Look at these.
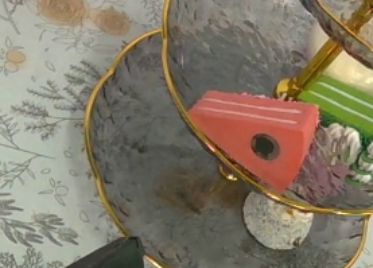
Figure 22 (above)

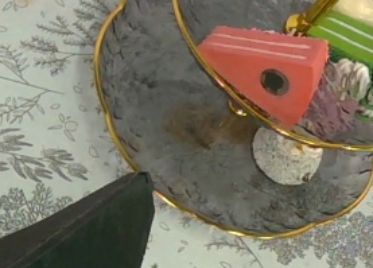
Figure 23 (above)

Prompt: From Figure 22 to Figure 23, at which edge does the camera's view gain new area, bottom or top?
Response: bottom

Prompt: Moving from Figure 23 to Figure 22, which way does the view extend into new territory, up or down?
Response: up

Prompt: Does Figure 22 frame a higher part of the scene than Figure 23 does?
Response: yes

